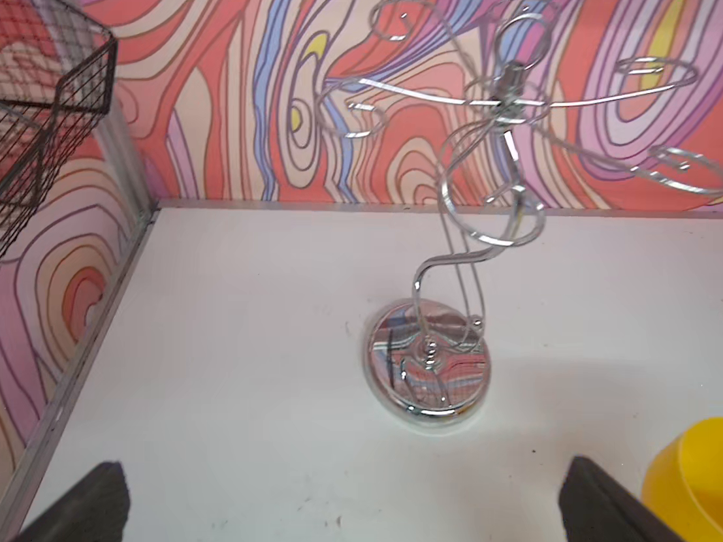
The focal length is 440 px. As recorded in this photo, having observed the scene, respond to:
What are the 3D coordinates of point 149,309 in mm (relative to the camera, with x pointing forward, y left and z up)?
(573, 284, -46)

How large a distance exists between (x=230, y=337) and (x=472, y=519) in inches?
12.82

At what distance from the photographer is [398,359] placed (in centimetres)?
52.0

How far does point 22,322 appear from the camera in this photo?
0.491 meters

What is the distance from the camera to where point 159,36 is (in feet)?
1.787

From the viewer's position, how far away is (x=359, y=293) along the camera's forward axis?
0.600 m

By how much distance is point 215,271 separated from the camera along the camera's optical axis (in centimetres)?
61.7

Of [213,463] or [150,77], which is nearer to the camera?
[213,463]

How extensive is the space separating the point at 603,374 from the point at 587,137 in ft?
1.058

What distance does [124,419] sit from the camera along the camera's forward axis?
484 mm

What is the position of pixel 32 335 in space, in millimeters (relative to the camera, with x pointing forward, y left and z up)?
(507, 395, -72)

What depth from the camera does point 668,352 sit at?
1.836ft

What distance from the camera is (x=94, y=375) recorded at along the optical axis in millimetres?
514

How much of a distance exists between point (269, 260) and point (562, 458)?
0.422 m

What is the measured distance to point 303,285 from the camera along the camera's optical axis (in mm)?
608

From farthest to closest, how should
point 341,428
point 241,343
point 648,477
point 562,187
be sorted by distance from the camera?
1. point 562,187
2. point 241,343
3. point 341,428
4. point 648,477

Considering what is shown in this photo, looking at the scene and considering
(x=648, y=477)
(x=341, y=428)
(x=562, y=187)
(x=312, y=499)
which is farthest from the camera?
(x=562, y=187)

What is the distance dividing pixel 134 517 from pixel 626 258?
26.94 inches

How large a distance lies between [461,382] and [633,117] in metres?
0.441

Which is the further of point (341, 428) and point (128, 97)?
point (128, 97)

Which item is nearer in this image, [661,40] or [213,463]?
[213,463]

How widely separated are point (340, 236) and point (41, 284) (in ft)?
1.299

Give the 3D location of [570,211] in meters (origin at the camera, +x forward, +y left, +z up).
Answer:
(0.732, -0.339, 0.094)
